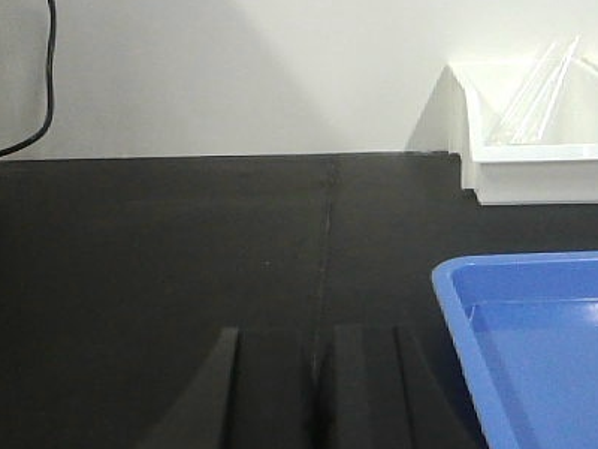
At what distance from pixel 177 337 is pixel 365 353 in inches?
17.19

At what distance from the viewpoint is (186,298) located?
22.84 inches

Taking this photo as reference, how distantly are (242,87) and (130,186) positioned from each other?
0.19 m

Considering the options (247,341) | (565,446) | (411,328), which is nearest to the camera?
(247,341)

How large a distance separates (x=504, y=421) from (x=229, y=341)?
29.2 centimetres

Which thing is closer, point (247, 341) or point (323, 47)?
point (247, 341)

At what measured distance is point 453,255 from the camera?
62.8 cm

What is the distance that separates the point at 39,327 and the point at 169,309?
0.306 feet

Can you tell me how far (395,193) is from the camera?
777 millimetres

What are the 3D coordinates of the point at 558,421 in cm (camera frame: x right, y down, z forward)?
(14.4, 10.9, 41.4)

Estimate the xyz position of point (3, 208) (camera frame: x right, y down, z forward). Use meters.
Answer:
(-0.313, -0.017, 0.795)

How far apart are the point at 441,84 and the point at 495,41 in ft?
0.27

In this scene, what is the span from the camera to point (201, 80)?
91.6cm

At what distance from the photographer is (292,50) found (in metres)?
0.90

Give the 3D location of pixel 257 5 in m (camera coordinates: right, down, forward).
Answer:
(-0.049, -0.264, 0.879)

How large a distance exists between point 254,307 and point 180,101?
44.4 centimetres

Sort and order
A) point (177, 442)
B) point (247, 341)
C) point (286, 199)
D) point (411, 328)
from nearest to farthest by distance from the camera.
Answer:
1. point (177, 442)
2. point (247, 341)
3. point (411, 328)
4. point (286, 199)

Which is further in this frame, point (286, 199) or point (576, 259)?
point (286, 199)

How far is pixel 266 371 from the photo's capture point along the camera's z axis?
0.337ft

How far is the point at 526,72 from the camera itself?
2.890ft

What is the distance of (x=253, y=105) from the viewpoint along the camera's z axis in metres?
0.92

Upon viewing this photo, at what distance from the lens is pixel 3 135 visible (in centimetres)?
95.8

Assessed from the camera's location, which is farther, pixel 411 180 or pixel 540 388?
pixel 411 180
